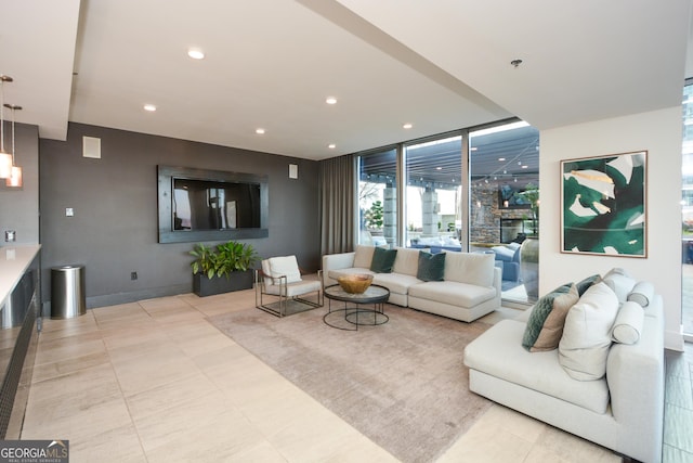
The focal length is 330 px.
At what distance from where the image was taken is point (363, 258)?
19.7 ft

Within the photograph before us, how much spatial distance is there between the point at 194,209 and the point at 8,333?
398cm

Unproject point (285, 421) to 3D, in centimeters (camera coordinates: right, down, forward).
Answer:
(-41, 126, 219)

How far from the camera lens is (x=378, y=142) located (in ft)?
19.7

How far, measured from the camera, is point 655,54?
2240 mm

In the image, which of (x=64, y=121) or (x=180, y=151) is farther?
(x=180, y=151)

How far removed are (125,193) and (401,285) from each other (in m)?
4.50

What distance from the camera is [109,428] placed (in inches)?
83.0

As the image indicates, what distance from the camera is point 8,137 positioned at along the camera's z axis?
3928mm

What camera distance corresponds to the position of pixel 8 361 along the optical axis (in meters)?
1.95

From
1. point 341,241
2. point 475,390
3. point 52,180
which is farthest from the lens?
point 341,241

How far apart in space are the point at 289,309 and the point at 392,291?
1520mm

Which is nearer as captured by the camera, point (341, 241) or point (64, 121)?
point (64, 121)

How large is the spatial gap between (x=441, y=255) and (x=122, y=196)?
16.4ft

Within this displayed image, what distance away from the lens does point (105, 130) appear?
4.95 metres

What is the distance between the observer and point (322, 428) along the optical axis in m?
2.11

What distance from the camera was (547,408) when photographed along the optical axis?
2.08m

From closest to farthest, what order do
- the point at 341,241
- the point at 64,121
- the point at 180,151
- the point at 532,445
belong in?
the point at 532,445 < the point at 64,121 < the point at 180,151 < the point at 341,241

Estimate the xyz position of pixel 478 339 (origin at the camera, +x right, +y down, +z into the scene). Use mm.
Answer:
(1040, 856, 2602)

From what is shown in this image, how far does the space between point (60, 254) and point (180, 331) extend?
2430mm

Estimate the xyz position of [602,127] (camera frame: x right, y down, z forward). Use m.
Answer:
(2.83, -1.15, 3.64)

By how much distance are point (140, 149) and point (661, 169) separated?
680 cm

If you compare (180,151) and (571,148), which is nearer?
(571,148)
